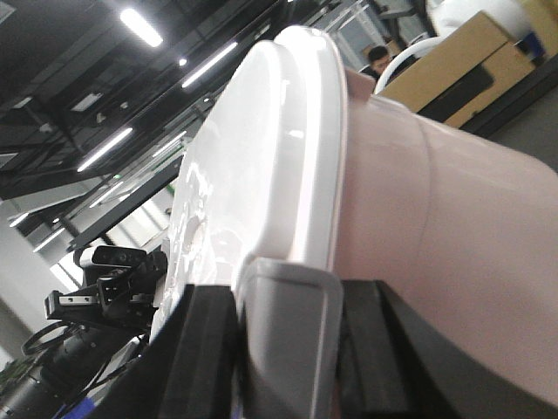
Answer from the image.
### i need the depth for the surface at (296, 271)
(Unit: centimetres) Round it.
9 centimeters

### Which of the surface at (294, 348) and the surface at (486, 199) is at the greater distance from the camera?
The surface at (486, 199)

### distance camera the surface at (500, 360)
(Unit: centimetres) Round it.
13 centimeters

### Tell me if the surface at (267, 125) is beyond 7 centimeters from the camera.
Yes

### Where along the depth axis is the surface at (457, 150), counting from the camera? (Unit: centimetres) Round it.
15 centimeters

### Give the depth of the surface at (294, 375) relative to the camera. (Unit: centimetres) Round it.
9 centimeters

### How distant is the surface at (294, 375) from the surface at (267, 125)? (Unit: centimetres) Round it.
6 centimeters

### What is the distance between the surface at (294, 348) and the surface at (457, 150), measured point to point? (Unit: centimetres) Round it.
10 centimeters

